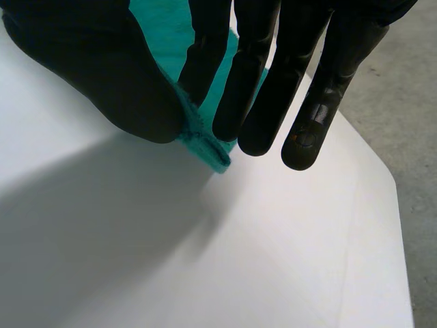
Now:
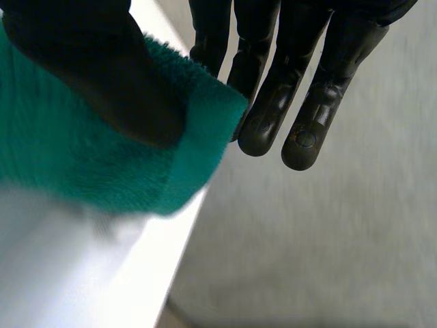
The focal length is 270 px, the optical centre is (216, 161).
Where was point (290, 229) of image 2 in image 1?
out of view
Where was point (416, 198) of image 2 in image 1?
out of view
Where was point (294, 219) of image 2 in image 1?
out of view
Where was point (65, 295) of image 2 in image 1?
out of view
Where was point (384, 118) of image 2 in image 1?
out of view
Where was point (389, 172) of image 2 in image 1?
out of view
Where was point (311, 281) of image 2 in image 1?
out of view
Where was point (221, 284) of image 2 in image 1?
out of view
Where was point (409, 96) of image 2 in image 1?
out of view
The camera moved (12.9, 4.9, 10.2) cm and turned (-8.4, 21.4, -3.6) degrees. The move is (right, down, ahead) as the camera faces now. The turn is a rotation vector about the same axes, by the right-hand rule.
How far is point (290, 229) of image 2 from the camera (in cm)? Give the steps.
Same point in image 1: out of view, so can't triangulate
Depth ~ 80.0 cm
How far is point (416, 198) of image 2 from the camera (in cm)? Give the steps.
Same point in image 1: out of view, so can't triangulate
Depth ~ 66.4 cm
